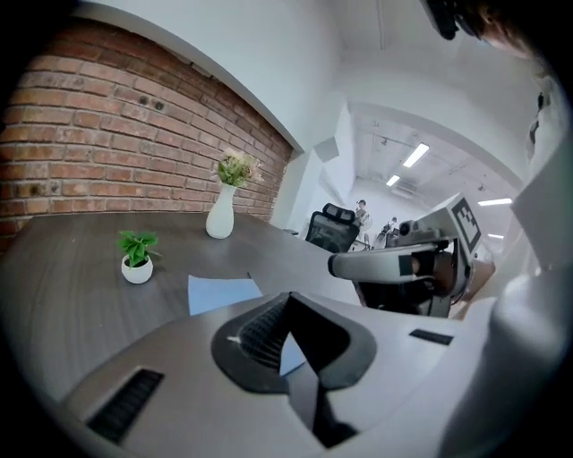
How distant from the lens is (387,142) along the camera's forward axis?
7.921ft

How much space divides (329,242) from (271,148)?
39.92 inches

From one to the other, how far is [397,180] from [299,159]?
4.54 metres

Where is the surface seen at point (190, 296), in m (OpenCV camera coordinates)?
(-0.178, 0.125, 0.201)

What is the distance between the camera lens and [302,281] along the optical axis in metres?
0.39

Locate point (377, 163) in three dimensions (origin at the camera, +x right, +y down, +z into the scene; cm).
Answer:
(285.2, -208.9, 356.0)

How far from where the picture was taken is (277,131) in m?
0.91

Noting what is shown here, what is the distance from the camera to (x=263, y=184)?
1.04 meters

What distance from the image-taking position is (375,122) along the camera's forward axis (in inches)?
78.80

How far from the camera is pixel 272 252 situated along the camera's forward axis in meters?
0.51

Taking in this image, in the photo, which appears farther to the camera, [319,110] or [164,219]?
[319,110]

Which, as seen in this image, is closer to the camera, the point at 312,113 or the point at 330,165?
the point at 312,113

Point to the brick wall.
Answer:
(108, 144)

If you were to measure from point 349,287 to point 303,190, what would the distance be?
100.7 centimetres

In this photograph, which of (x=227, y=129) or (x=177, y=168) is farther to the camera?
(x=227, y=129)

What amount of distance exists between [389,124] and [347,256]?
130.72 inches

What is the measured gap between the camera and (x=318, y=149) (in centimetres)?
114.6

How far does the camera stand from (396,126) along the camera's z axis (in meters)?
1.80
